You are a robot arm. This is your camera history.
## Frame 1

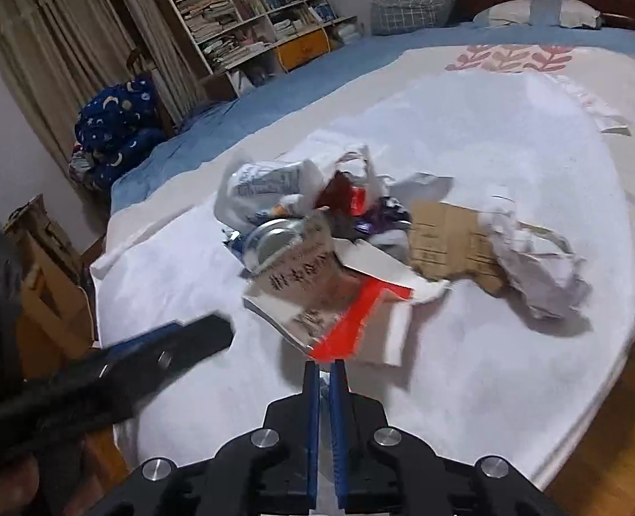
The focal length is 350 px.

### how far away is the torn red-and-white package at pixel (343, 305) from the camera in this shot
Roughly 20.2 cm from the viewpoint.

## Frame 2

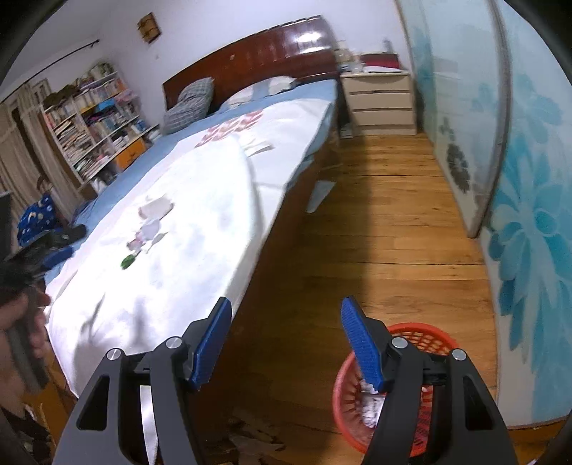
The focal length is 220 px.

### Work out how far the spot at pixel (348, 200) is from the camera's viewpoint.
The camera is 104.3 cm from the spot at pixel (348, 200).

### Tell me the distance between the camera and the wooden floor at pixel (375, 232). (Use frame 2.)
It's roughly 86.6 cm from the lens.

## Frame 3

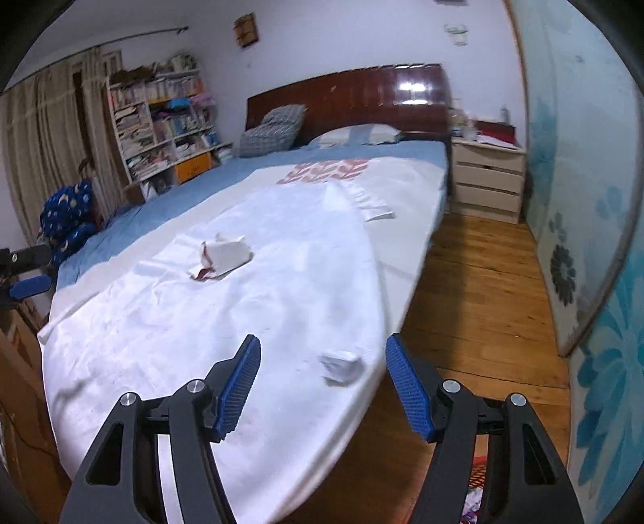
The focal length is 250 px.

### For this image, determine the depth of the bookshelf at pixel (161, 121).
Its depth is about 176.7 cm.

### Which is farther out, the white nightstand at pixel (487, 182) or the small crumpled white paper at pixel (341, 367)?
The white nightstand sits farther back.

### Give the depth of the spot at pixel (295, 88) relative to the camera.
172.0 cm, roughly.

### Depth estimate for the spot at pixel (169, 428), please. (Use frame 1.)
I'd say 20.3 cm.

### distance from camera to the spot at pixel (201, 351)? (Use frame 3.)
Approximately 23.1 cm.

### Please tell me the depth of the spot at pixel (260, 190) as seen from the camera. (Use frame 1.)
Looks like 25.2 cm.

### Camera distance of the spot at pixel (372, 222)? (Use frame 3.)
Close to 43.0 cm.

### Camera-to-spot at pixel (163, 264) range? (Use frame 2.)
It's about 28.8 cm away.

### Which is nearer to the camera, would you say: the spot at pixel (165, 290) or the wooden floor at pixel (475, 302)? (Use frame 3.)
Pretty sure it's the spot at pixel (165, 290).

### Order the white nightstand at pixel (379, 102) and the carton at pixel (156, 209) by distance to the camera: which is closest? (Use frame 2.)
Pretty sure it's the carton.

